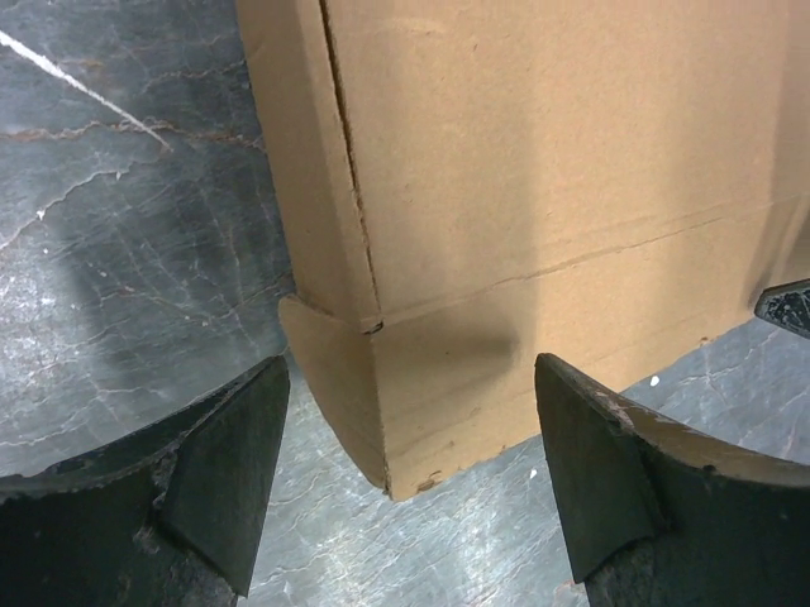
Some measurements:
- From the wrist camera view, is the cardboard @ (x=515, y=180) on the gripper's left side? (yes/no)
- No
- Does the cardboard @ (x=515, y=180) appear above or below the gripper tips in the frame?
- Above
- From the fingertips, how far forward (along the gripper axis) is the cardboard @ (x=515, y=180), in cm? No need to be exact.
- 3 cm
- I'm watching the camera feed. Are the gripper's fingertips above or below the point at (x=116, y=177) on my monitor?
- Below
